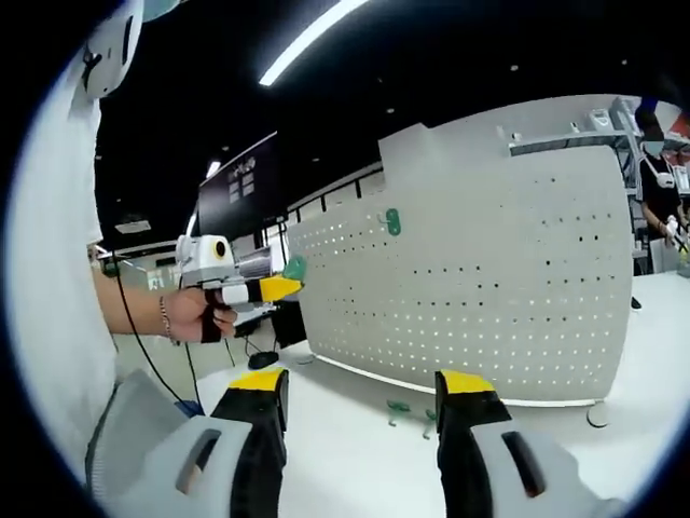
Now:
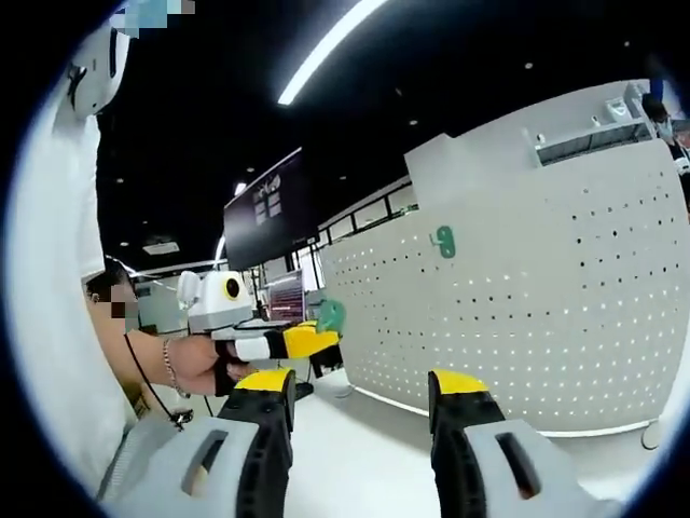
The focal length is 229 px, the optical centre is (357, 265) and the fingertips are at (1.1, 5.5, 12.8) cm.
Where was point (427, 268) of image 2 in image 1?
[379, 245]
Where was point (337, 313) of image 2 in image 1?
[300, 266]
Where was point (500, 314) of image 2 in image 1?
[455, 301]
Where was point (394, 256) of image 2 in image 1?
[351, 233]
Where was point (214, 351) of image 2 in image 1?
[204, 299]
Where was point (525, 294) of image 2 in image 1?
[479, 283]
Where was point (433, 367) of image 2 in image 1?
[395, 345]
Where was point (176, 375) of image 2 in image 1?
[170, 322]
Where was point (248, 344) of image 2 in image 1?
[232, 291]
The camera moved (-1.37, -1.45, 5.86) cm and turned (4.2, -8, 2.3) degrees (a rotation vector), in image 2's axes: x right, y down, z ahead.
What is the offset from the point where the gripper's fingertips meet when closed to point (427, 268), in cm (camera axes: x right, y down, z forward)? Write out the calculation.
Match in image 1: (379, 245)
Lens distortion: too large to triangulate
Estimated depth ≈ 33.3 cm
Right of the camera ≈ 10.5 cm
Down from the camera ≈ 0.4 cm
Offset = (right, down, depth) - fingertips = (10.5, 0.4, 33.3) - (1.1, 5.5, 12.8) = (9.4, -5.1, 20.5) cm
If I closed now, would that point be between the fingertips? no
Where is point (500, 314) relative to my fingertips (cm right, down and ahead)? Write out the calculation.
Match in image 1: (455, 301)
Lens distortion: too large to triangulate
Estimated depth ≈ 24.9 cm
Right of the camera ≈ 18.5 cm
Down from the camera ≈ 6.4 cm
Offset = (right, down, depth) - fingertips = (18.5, 6.4, 24.9) - (1.1, 5.5, 12.8) = (17.4, 0.9, 12.1) cm
If I closed now, would that point be between the fingertips? no
